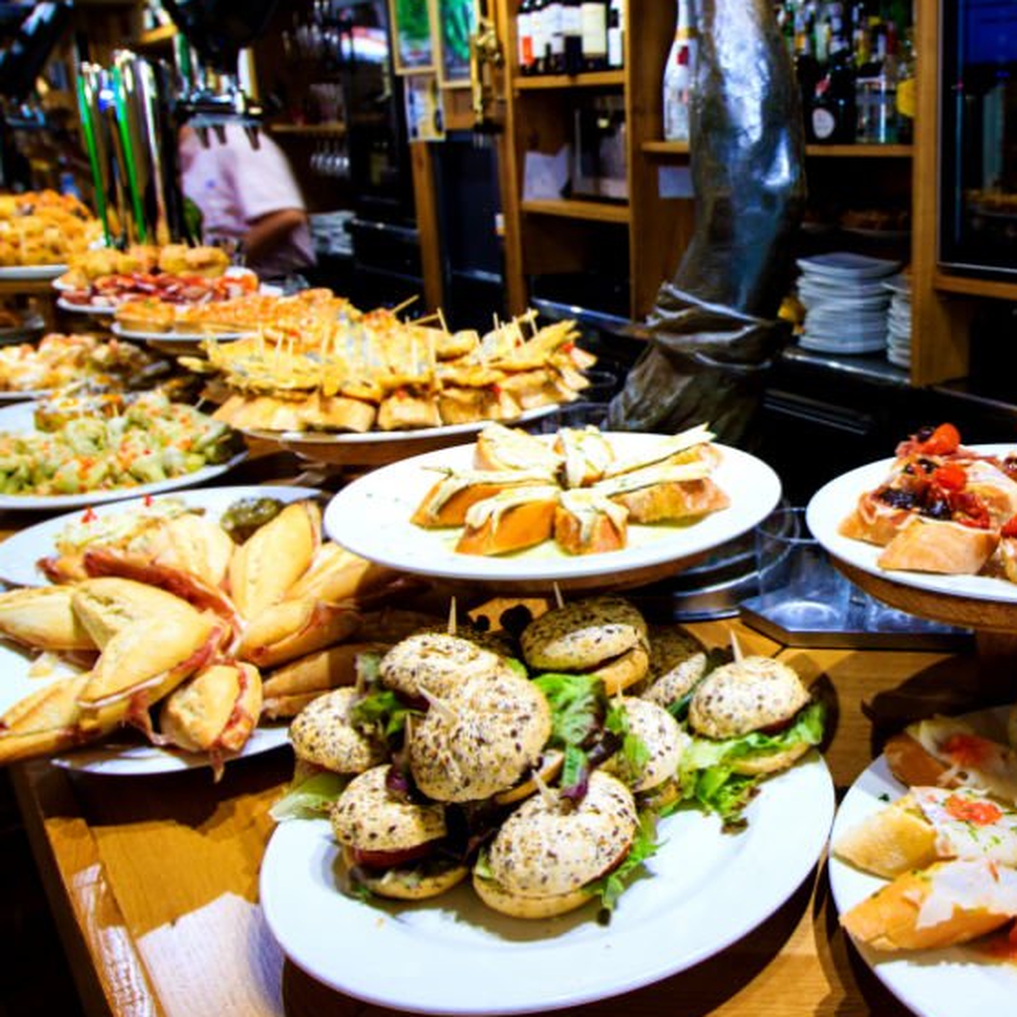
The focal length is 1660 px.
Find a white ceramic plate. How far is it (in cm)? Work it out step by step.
Pixel: (562, 946)
Endpoints: (288, 957), (814, 864)
Span in the image = sqrt((814 - 288)**2 + (957 - 864)**2) = 534 px
Actual span ~ 30.5 cm
Depth = focal length * actual span / span in the image = 1660 * 30.5 / 534 = 94.8 cm
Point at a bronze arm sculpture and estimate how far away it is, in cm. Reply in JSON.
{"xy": [725, 141], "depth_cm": 148.5}
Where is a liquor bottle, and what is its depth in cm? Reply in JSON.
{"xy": [679, 74], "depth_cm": 280.2}
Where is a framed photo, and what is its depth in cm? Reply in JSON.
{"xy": [456, 28], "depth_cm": 372.7}
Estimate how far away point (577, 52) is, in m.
3.235
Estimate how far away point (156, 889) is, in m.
1.054
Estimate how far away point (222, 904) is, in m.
1.039
